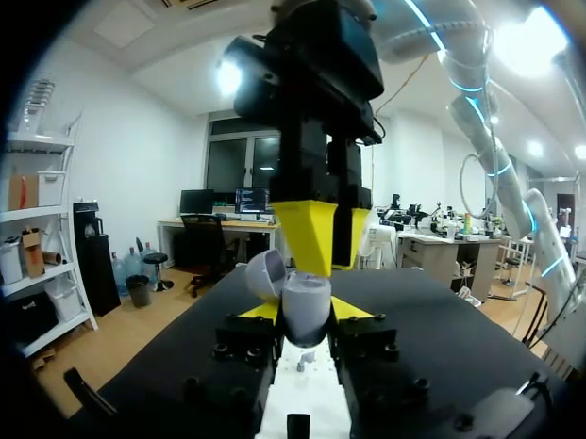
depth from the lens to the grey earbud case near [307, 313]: 0.1m.
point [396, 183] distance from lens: 2.5m.
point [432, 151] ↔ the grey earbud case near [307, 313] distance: 3.2m.
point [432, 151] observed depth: 2.3m.
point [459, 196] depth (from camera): 2.3m.
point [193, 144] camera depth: 2.9m.
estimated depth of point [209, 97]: 2.3m.
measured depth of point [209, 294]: 0.4m.
